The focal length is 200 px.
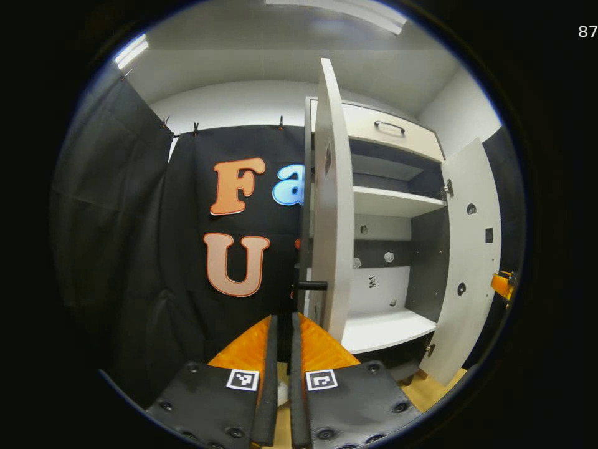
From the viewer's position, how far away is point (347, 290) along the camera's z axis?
0.12 metres

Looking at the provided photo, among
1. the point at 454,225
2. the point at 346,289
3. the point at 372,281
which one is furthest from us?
the point at 372,281

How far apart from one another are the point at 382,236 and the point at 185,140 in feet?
2.86

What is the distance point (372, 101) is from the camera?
1369mm

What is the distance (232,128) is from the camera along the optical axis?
0.71m

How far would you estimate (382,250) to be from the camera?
1.753ft

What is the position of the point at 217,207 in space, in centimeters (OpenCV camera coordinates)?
(-29.3, -6.8, 66.9)

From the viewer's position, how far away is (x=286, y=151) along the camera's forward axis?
0.71m

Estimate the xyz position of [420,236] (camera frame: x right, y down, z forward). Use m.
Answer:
(0.351, 0.036, 0.495)

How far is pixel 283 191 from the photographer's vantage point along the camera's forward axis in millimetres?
679

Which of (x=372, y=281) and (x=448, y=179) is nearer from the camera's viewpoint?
(x=448, y=179)

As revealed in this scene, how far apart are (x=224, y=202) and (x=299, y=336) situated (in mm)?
653

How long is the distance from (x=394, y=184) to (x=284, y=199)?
0.36 m

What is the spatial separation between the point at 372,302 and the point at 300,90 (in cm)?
156.2

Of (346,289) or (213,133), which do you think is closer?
(346,289)

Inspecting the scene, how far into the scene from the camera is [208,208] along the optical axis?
2.188 feet

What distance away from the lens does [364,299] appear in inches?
20.65

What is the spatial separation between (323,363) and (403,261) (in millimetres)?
563

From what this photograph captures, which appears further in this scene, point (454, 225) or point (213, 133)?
point (213, 133)

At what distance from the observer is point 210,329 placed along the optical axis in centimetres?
64.1

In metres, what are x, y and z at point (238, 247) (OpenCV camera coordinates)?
(-0.205, 0.091, 0.654)

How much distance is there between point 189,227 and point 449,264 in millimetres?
820

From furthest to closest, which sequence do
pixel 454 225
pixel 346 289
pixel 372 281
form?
pixel 372 281
pixel 454 225
pixel 346 289
